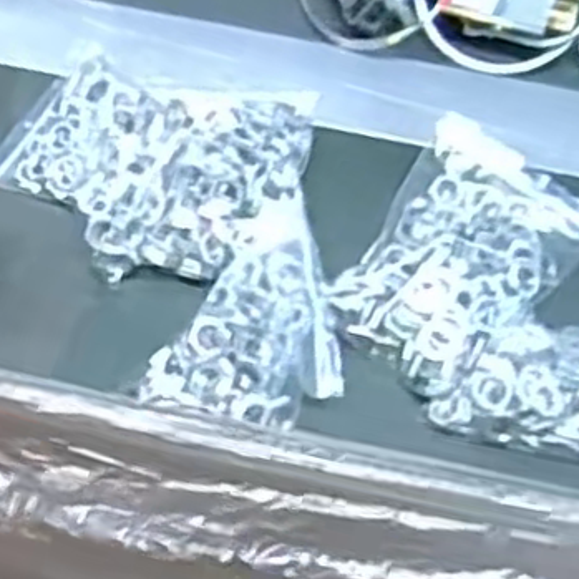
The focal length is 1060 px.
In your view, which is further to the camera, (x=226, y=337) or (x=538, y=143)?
(x=538, y=143)

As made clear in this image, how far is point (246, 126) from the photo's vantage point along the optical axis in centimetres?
44.6

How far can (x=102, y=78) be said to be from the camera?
0.449 metres

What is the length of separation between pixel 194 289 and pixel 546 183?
15.7 cm

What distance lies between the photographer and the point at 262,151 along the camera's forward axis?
1.445 ft

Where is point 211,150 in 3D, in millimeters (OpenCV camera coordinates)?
(-32, -58, 438)

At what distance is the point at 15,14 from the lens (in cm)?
49.4

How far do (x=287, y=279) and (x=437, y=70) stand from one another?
0.473 ft

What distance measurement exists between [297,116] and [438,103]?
67 millimetres

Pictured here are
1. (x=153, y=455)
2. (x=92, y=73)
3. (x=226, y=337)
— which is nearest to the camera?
(x=153, y=455)

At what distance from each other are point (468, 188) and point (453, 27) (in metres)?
0.086

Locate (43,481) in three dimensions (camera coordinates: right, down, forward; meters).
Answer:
(-0.067, 0.052, 0.283)

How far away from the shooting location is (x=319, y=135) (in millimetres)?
469

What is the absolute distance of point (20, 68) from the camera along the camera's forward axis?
1.554ft

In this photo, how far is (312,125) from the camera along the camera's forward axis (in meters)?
0.466

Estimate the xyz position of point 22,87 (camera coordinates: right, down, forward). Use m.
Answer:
(-0.119, -0.090, 0.466)

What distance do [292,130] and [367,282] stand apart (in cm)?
8.3

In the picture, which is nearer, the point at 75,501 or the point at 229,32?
the point at 75,501

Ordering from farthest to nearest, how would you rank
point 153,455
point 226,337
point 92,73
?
1. point 92,73
2. point 226,337
3. point 153,455

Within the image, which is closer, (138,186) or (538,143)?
(138,186)

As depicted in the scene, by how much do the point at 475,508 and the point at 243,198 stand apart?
0.195m

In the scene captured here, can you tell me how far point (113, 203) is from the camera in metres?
0.422

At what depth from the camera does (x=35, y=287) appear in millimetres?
429
